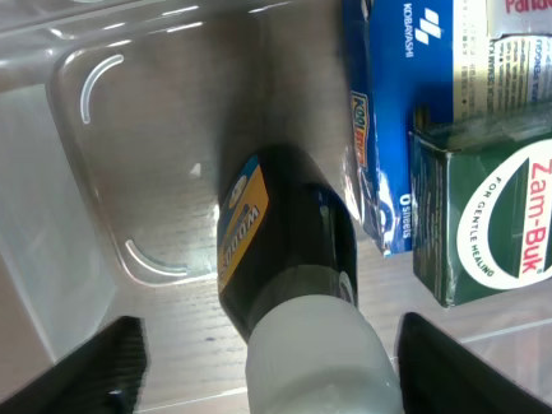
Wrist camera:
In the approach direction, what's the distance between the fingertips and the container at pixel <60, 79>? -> 3.7 inches.
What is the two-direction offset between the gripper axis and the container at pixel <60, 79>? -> 3.1 inches left; 1.6 inches up.
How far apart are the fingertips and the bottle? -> 1.0 inches.
